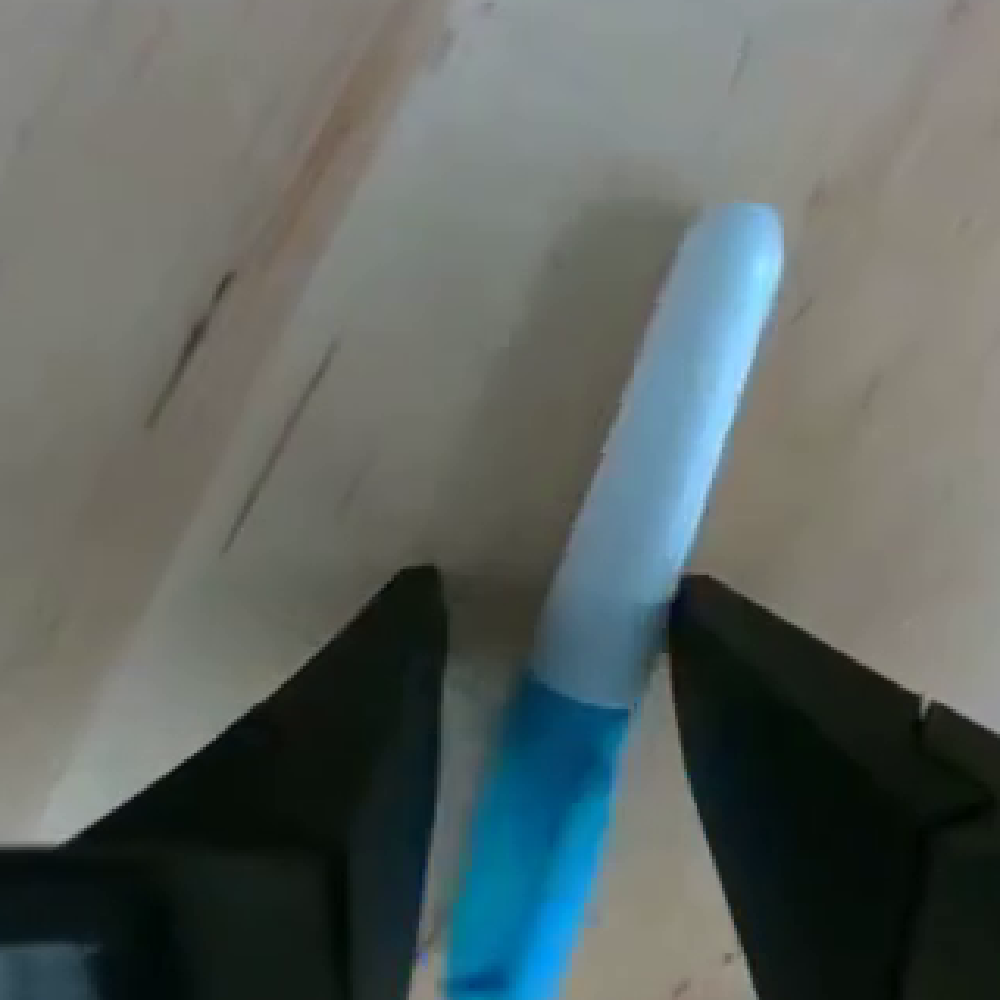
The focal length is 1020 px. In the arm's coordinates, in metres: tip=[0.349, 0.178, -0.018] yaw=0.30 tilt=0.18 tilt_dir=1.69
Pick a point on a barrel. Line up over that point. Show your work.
Barrel: at (617, 607)
Where the gripper would land: (578, 633)
Offset right in the picture ≈ 0.001 m
Offset up in the picture ≈ 0.009 m
Picture right, in the arm's axes = (cos(yaw), sin(yaw)) = (cos(0.30), sin(0.30)) = (0.955, 0.296)
Picture up, in the arm's axes = (-sin(yaw), cos(yaw)) = (-0.296, 0.955)
Move = offset right × picture right + offset up × picture up = 0.001 × (0.955, 0.296) + 0.009 × (-0.296, 0.955) = (-0.002, 0.009) m
New position = tip + move = (0.349, 0.178) + (-0.002, 0.009) = (0.347, 0.187) m
Length of the move = √((-0.002)² + 0.009²) = 0.009 m
Already lined up (within 0.02 m)? 0.009 < 0.02, so yes
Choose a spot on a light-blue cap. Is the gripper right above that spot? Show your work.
Light-blue cap: at (648, 498)
Where the gripper would land: (578, 633)
Offset right in the picture ≈ 0.004 m
Offset up in the picture ≈ 0.019 m
Picture right, in the arm's axes = (cos(yaw), sin(yaw)) = (cos(0.30), sin(0.30)) = (0.955, 0.296)
Picture up, in the arm's axes = (-sin(yaw), cos(yaw)) = (-0.296, 0.955)
Move = offset right × picture right + offset up × picture up = 0.004 × (0.955, 0.296) + 0.019 × (-0.296, 0.955) = (-0.002, 0.019) m
New position = tip + move = (0.349, 0.178) + (-0.002, 0.019) = (0.347, 0.197) m
Length of the move = √((-0.002)² + 0.019²) = 0.019 m
Lined up (within 0.02 m)? 0.019 < 0.02, so yes
